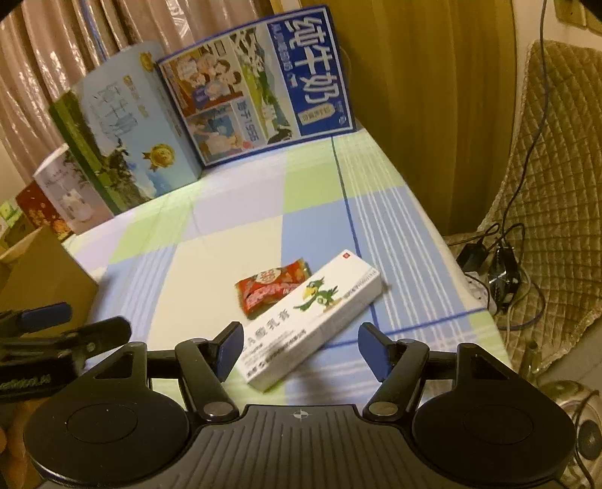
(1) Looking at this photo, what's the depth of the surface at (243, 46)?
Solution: Somewhere near 32.5cm.
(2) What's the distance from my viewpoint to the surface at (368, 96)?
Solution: About 48.1cm.
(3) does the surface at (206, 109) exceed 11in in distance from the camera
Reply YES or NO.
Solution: YES.
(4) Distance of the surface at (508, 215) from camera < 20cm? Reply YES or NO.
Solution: NO.
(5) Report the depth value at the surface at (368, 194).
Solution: Estimated at 31.7cm.
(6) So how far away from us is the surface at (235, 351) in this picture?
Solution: About 11.5cm from the camera.
